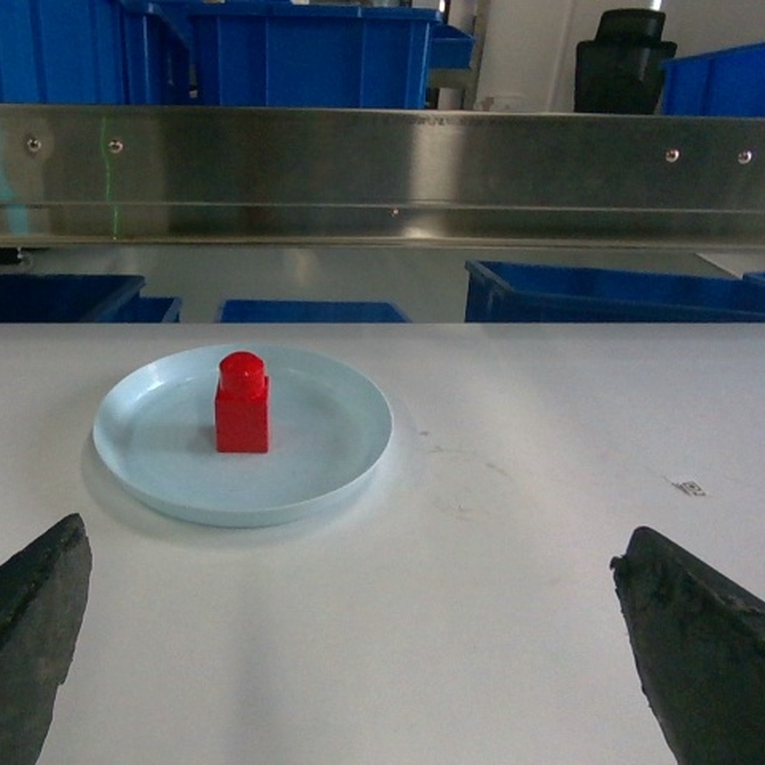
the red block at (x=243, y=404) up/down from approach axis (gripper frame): down by 12.0 cm
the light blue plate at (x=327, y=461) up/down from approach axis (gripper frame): down by 15.8 cm
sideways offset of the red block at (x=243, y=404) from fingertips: left by 4.2 cm
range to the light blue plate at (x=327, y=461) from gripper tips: 28.6 cm
